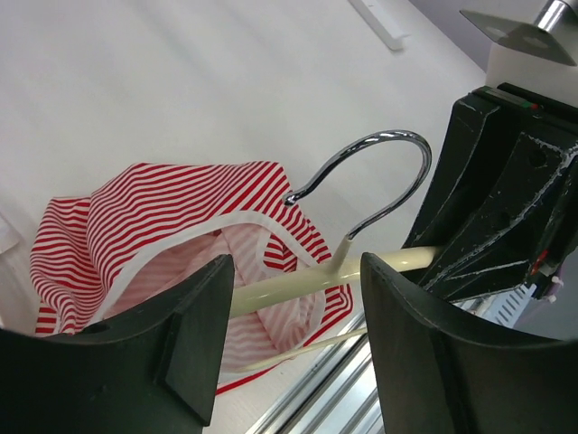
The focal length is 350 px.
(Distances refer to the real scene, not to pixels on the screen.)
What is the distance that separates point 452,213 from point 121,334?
181 mm

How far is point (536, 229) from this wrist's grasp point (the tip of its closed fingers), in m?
0.125

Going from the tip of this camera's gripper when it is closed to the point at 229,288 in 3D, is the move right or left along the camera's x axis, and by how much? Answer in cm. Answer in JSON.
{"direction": "left", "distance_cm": 2.6}

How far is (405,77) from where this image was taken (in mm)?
581

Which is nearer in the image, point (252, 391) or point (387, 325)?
point (387, 325)

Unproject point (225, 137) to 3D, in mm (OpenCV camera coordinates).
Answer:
(-88, -103, 456)

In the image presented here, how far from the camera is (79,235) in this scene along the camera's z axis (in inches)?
13.08

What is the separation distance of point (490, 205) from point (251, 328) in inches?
9.59

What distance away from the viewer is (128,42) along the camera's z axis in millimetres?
472

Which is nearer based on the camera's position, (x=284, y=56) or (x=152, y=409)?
(x=152, y=409)

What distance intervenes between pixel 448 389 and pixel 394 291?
0.040 meters

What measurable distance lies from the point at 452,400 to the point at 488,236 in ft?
0.436

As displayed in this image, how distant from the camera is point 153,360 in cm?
7.0

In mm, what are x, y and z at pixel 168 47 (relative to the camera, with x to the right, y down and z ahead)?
(-174, -236, 486)

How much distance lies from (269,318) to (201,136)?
0.246 metres

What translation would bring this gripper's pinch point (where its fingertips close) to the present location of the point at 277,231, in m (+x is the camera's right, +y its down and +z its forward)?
(-0.017, -0.005, 0.217)

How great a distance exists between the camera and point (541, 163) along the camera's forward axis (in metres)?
0.150

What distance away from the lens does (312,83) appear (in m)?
0.526

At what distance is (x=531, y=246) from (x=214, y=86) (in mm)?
426

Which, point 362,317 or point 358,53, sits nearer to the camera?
point 362,317

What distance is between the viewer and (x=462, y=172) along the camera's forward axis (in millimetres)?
184

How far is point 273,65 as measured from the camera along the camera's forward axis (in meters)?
0.520

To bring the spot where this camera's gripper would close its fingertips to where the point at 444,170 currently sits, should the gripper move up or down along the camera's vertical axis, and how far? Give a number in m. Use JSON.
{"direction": "up", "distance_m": 0.045}

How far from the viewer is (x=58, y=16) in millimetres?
460

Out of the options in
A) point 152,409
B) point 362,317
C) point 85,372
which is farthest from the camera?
point 362,317

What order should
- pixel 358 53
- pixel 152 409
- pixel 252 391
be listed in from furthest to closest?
pixel 358 53, pixel 252 391, pixel 152 409

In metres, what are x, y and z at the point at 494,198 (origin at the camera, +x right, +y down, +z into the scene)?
(0.098, -0.009, 0.170)
